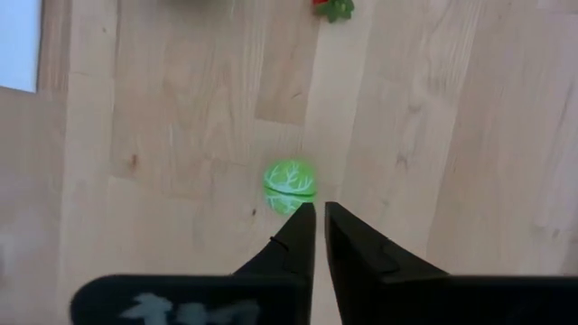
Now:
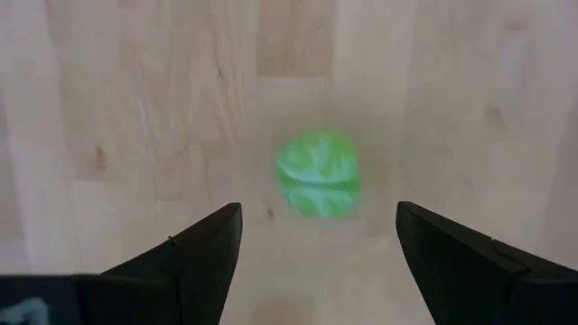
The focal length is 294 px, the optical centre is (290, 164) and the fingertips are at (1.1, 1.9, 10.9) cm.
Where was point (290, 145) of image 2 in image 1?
[273, 167]
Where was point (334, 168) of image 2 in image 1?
[300, 184]
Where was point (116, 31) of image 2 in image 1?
[162, 77]
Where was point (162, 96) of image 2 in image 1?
[187, 125]
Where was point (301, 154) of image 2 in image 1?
[280, 173]
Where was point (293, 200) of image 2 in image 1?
[272, 203]
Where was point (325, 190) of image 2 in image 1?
[293, 197]
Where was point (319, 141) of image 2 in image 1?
[292, 165]
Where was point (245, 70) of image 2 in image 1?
[248, 115]
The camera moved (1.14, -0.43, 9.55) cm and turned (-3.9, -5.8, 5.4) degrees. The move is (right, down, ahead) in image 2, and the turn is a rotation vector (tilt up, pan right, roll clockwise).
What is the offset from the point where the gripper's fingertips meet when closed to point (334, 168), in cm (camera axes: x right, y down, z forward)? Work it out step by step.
Match in image 1: (300, 184)
Lens distortion: small
Without the rotation = (300, 184) rotated by (3.9, 5.8, -5.4) degrees = (331, 162)
Disparity in y = 162 - 168 = -6 px, too small to triangulate
Depth ≈ 15.6 cm
Right of the camera = (x - centre x) · depth / focal length = (334 - 290) · 15.6 / 294 = 2.3 cm
Down from the camera = (y - centre y) · depth / focal length = (168 - 164) · 15.6 / 294 = 0.2 cm
From the fingertips = (right, down, depth) - fingertips = (2.3, 0.2, 15.6) - (1.1, 1.9, 10.9) = (1.2, -1.7, 4.7) cm
Would closing now pinch that exact spot? no
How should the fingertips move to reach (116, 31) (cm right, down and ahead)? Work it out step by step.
Match in image 1: (162, 77)
Lens distortion: small
Without the rotation = (162, 77) rotated by (3.9, 5.8, -5.4) degrees = (185, 70)
Disparity in x = 185 - 116 = 69 px
Pixels from centre = 185 - 290 = -105 px
Depth = (focal length · move right - pixels from centre · move ahead) / disparity = (294 · 1.14 - (-105) · 9.55) / 69 = (335.16 - (-1002.75)) / 69 = 1337.91 / 69 = 19.4 cm
Right of the camera ≈ -11.6 cm
Down from the camera ≈ -8.9 cm
From the fingertips = (right, down, depth) - fingertips = (-11.6, -8.9, 19.4) - (1.1, 1.9, 10.9) = (-12.7, -10.8, 8.5) cm
Would closing now pinch that exact spot? no
